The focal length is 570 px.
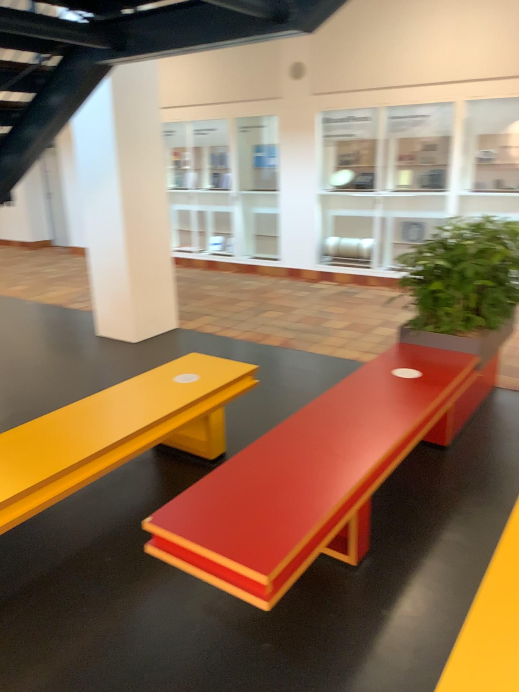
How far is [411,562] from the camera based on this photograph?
7.64 feet

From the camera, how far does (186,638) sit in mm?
1985

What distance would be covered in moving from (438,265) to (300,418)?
60.1 inches

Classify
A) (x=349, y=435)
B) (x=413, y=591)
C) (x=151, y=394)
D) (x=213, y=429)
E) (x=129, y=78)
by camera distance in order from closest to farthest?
1. (x=413, y=591)
2. (x=349, y=435)
3. (x=151, y=394)
4. (x=213, y=429)
5. (x=129, y=78)

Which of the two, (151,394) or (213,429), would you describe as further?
(213,429)

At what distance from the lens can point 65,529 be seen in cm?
257

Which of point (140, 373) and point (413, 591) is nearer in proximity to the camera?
point (413, 591)

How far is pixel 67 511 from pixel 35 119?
243cm

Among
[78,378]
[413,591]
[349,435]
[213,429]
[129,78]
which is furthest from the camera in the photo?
[129,78]

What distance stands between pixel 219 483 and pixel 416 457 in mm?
1437

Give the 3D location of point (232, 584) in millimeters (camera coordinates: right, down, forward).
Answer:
(-79, 753, 1753)

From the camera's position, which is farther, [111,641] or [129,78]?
[129,78]

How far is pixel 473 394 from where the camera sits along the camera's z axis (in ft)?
11.8

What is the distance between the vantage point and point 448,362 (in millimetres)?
3213

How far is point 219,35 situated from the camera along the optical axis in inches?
106

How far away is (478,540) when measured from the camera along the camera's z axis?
2.44m

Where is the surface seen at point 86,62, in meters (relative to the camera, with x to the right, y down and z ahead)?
(-0.97, -1.55, 3.21)

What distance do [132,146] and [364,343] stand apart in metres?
2.65

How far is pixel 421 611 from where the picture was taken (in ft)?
6.81

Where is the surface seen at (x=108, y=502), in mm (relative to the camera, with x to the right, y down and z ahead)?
(-725, 793, 2760)

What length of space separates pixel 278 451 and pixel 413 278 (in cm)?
181

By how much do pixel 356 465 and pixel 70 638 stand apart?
121cm

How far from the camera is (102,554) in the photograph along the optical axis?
2.41 metres
